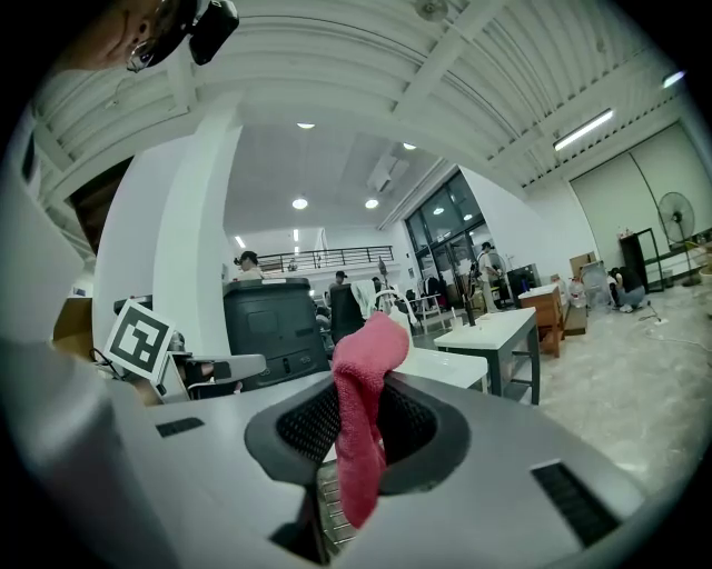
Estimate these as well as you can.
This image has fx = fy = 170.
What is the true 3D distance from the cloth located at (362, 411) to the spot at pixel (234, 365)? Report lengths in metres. 0.18 metres.
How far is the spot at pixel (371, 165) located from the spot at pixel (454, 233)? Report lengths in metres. 3.59 metres.
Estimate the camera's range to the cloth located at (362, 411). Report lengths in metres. 0.09 metres.
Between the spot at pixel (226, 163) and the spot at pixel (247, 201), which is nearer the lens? The spot at pixel (226, 163).
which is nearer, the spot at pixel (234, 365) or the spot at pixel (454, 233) The spot at pixel (234, 365).
